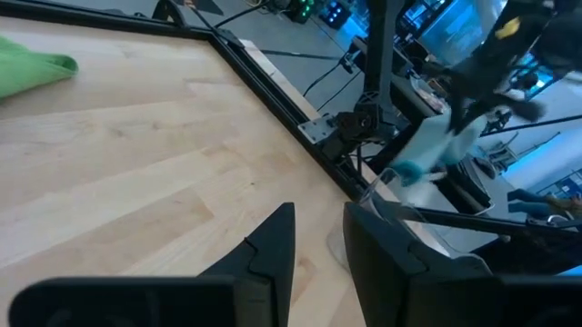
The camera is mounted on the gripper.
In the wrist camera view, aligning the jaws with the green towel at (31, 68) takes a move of 11.0 inches to the left and 1.9 inches up.
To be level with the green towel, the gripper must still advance 8.5 inches.
